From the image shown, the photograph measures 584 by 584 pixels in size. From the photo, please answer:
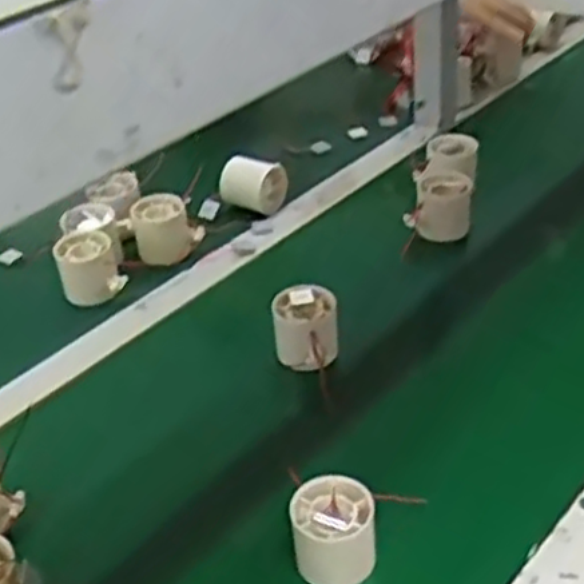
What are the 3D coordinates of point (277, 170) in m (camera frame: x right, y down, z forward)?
(-0.016, -0.132, 0.971)

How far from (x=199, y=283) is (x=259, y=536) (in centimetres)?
29.1

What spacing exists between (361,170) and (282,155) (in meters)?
0.10

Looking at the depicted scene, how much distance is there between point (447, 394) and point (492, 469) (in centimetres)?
17.3

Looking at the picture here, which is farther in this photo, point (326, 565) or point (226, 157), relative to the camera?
point (226, 157)

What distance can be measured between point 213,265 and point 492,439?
2.036ft

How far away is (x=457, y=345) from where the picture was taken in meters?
1.21

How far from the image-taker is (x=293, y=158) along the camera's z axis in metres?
1.09

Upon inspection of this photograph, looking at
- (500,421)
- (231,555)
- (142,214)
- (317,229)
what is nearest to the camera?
(231,555)

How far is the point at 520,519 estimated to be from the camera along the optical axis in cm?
138.5

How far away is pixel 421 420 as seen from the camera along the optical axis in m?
1.28

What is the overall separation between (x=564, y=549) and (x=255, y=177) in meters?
0.54

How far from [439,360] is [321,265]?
0.26 m

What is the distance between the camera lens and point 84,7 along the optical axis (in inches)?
7.19

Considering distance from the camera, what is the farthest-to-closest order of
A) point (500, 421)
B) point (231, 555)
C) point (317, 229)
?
point (500, 421), point (317, 229), point (231, 555)

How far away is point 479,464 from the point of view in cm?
134.1

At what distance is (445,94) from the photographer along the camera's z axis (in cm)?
106.3

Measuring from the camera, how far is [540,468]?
1352mm

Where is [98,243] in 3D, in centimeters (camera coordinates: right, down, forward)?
(-18.6, -4.6, 85.7)

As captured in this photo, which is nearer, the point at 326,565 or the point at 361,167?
the point at 326,565

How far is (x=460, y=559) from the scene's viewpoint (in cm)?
139.9

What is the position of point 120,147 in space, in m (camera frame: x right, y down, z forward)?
(-0.039, -0.033, 0.203)

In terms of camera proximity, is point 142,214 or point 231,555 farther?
point 142,214
